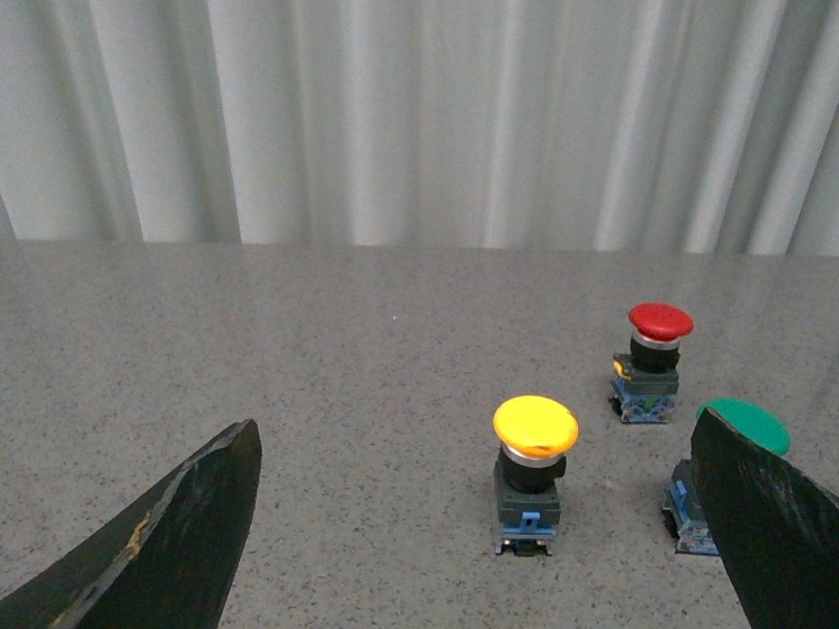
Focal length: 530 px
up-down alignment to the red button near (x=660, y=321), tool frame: Down by 9.2 centimetres
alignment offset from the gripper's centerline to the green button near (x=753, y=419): Right by 14.6 centimetres, down by 9.0 centimetres
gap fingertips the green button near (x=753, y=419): 20.3 centimetres
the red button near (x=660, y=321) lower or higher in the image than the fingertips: Higher
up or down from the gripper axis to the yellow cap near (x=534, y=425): Down
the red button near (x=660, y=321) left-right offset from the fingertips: Right by 14.1 centimetres
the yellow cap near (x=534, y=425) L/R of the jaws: Right
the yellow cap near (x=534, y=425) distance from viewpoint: 23.8 centimetres
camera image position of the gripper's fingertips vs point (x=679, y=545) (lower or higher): Higher
